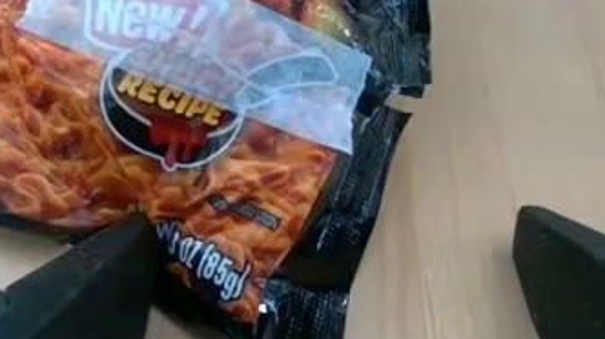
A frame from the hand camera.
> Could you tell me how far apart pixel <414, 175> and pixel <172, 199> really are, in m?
Roughly 0.045 meters.
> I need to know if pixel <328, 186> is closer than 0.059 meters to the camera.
no
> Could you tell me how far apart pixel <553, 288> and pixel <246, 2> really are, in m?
Close to 0.066 meters.
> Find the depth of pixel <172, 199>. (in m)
About 0.094 meters.
